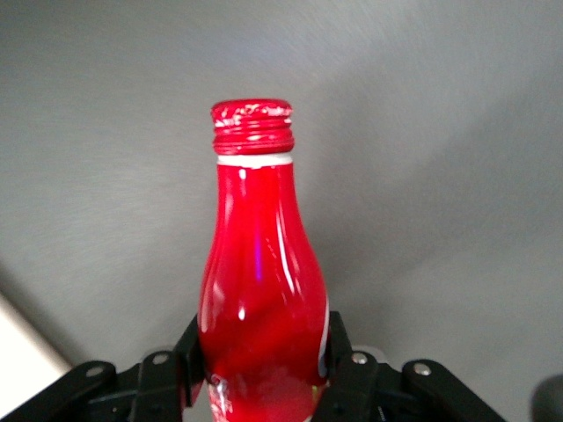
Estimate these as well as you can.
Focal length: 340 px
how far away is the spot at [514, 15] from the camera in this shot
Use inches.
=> Its depth is about 6.5in.
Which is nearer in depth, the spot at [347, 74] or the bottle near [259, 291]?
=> The bottle near [259, 291], it seems.
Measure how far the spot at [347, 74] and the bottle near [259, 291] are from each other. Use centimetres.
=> About 12.0cm.
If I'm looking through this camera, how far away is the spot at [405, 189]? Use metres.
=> I'd estimate 0.188m.
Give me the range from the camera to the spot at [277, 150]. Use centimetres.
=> Its depth is about 11.4cm.
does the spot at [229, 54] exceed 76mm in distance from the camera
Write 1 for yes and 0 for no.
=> 1
